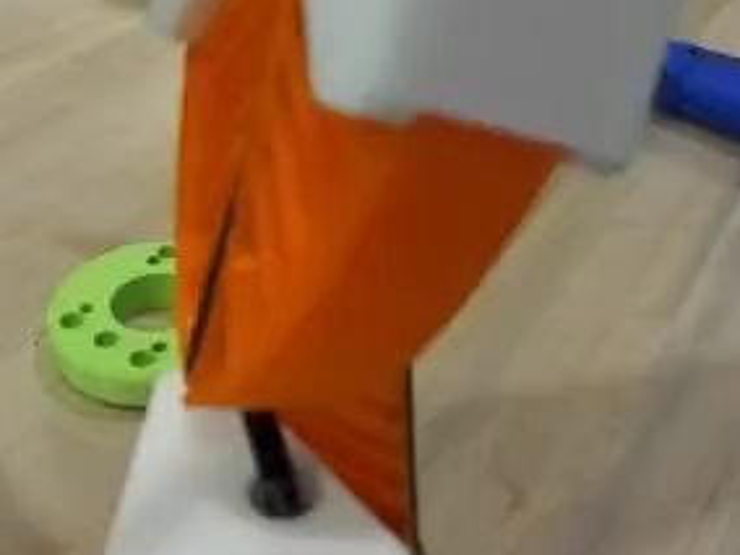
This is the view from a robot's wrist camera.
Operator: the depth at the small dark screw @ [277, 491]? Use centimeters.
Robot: 15.5
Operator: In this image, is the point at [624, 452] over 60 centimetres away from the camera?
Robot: Nope
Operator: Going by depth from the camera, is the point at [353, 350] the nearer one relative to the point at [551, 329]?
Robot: Yep
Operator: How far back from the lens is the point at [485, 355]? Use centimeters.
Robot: 42.0
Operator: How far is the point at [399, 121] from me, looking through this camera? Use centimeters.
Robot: 8.5
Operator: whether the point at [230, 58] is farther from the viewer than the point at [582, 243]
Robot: Nope
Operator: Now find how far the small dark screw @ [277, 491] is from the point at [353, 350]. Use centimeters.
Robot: 5.6
